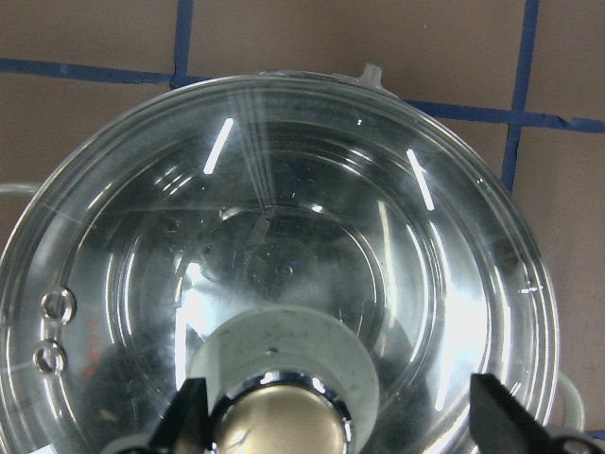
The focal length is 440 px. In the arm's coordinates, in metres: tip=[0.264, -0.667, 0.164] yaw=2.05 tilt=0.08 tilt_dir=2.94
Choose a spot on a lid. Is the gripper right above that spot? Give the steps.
Lid: pixel (280, 219)
Going straight down, the gripper lands at: (337, 386)
Error right in the picture ~ -0.020 m
Error up in the picture ~ 0.060 m
Picture right, in the arm's axes = (cos(yaw), sin(yaw)) = (cos(2.05), sin(2.05)) = (-0.461, 0.887)
Picture up, in the arm's axes = (-sin(yaw), cos(yaw)) = (-0.887, -0.461)
Move = error right * picture right + error up * picture up = -0.020 * (-0.461, 0.887) + 0.060 * (-0.887, -0.461) = (-0.044, -0.045) m
New position = tip + move = (0.264, -0.667) + (-0.044, -0.045) = (0.220, -0.712) m
Distance to move = sqrt((-0.044)**2 + (-0.045)**2) = 0.063 m
Lined up (within 0.02 m)? 0.063 >= 0.02, so no
